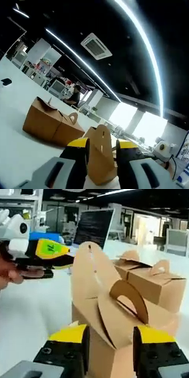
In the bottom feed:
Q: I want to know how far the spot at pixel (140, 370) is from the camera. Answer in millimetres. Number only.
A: 69
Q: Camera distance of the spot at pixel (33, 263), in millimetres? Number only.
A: 244
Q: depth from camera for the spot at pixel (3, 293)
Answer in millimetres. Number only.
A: 350
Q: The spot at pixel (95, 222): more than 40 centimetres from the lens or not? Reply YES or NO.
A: YES
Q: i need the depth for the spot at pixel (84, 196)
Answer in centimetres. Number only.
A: 515.0
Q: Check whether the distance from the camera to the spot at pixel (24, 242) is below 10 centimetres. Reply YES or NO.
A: NO
